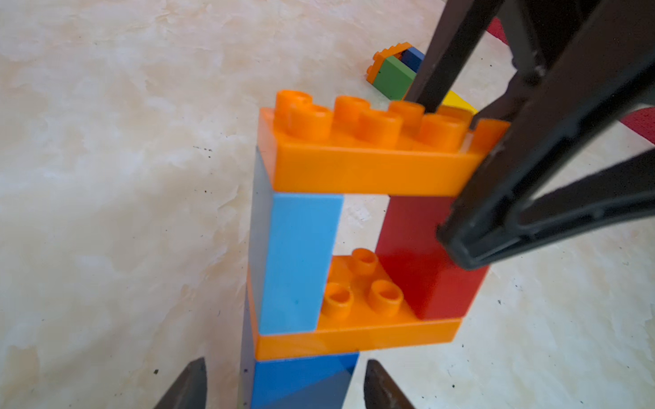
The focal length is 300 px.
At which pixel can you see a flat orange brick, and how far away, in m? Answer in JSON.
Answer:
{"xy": [353, 335], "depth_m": 0.076}

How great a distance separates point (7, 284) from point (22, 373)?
0.146ft

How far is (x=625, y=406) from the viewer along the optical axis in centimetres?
23.5

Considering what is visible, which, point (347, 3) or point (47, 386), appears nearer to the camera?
point (47, 386)

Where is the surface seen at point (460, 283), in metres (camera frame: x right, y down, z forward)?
(0.032, 0.018, 0.079)

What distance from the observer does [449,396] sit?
191mm

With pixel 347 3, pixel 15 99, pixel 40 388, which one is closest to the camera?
pixel 40 388

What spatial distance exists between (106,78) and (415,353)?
0.306 meters

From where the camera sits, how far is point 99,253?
0.157 meters

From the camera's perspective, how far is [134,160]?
0.646 feet

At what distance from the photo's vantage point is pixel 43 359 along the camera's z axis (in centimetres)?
12.4

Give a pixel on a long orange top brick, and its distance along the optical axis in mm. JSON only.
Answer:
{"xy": [368, 167], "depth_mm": 61}

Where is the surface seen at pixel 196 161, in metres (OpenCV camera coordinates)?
(-0.100, -0.031, 0.216)

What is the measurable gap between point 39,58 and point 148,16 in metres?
0.117

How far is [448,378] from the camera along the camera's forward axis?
0.197 metres

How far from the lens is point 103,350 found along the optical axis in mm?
136

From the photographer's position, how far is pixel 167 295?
16.0cm

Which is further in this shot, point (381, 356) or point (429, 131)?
point (381, 356)

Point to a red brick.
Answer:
(409,265)

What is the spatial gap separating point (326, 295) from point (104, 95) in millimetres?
251

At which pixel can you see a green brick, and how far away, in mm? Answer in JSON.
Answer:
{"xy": [394, 77], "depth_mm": 343}
